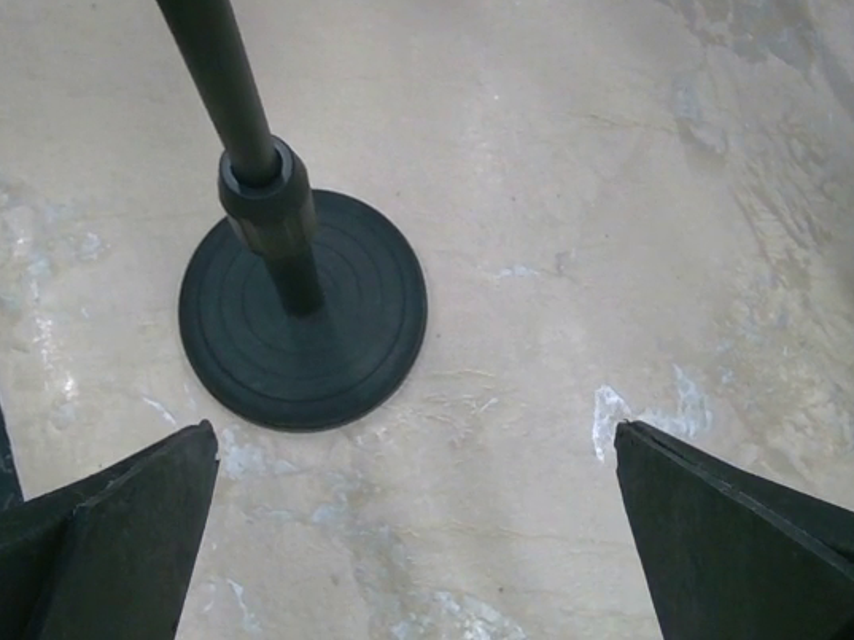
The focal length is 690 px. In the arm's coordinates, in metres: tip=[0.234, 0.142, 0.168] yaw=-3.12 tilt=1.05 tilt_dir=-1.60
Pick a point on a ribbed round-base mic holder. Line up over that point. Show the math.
Ribbed round-base mic holder: at (302, 292)
Where the gripper would land: (385, 468)
Offset right in the picture ≈ -0.035 m
Offset up in the picture ≈ 0.065 m
Picture right, in the arm's axes = (cos(yaw), sin(yaw)) = (cos(-3.12), sin(-3.12)) = (-1.000, -0.022)
Picture up, in the arm's axes = (-sin(yaw), cos(yaw)) = (0.022, -1.000)
Move = offset right · picture right + offset up · picture up = -0.035 · (-1.000, -0.022) + 0.065 · (0.022, -1.000) = (0.036, -0.064) m
Goal = tip + move = (0.234, 0.142) + (0.036, -0.064) = (0.270, 0.078) m
Distance to move = √(0.036² + (-0.064)²) = 0.073 m
Lined up before the move (within 0.02 m)? 0.073 ≥ 0.02, so no
